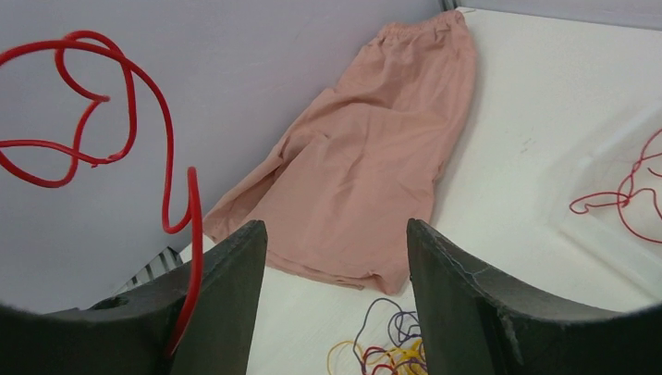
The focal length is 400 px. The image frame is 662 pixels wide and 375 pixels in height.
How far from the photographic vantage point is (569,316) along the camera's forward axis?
0.197 ft

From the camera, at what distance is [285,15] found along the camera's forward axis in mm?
648

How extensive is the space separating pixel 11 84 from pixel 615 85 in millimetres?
761

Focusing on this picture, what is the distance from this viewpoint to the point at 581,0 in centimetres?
59.5

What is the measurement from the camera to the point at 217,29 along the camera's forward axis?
60.3 cm

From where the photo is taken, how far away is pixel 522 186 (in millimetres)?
466

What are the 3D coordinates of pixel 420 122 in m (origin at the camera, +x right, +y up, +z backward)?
(0.132, 0.096, -0.587)

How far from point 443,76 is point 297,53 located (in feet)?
0.821

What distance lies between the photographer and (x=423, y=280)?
11.9 centimetres

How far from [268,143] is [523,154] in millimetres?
430

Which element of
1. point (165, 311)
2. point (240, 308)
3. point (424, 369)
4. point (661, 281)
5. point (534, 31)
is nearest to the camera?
point (165, 311)

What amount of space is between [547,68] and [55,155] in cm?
71.0

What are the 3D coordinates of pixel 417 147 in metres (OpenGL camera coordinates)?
(0.121, 0.056, -0.556)

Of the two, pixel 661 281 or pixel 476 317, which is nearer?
pixel 476 317

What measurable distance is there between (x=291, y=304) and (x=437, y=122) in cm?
32.1

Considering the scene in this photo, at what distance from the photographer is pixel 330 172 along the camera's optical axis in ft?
1.980

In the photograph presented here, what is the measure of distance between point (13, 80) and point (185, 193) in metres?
0.280

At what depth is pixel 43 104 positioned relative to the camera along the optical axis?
0.527 metres

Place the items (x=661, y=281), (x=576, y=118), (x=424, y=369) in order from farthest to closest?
(x=576, y=118)
(x=424, y=369)
(x=661, y=281)

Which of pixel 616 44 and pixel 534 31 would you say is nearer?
pixel 616 44

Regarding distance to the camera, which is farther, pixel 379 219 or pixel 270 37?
pixel 270 37

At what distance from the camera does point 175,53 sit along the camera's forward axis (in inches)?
23.06

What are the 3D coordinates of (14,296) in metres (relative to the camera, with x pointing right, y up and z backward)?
(-0.479, -0.165, -0.611)
